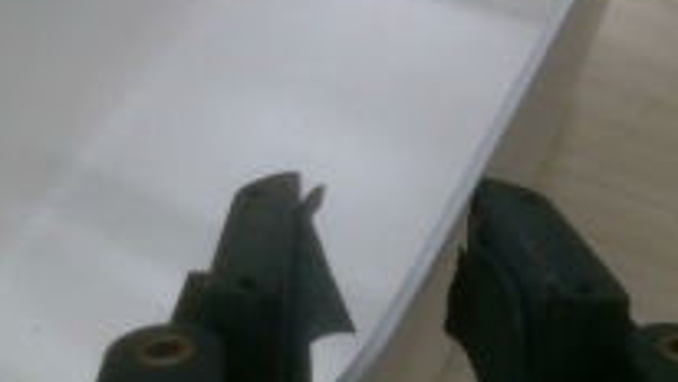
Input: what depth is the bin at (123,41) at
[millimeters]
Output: About 292 mm
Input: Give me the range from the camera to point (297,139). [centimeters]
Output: About 28.0 cm
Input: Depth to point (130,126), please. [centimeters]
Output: About 28.7 cm
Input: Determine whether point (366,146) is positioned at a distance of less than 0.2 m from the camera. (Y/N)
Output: N
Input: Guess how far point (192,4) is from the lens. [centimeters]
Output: About 31.4 cm
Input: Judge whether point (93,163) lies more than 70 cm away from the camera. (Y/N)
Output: N
